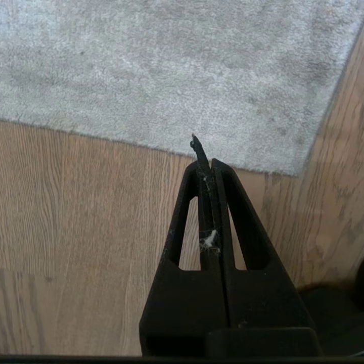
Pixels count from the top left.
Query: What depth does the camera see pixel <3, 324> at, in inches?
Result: Approximately 26.2 inches
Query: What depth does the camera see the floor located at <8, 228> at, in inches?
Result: Approximately 22.0 inches
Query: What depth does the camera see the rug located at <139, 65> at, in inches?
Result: Approximately 17.2 inches
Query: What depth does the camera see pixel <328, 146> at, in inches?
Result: Approximately 19.1 inches
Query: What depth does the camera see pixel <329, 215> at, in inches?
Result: Approximately 20.9 inches
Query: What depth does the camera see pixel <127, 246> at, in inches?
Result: Approximately 22.2 inches
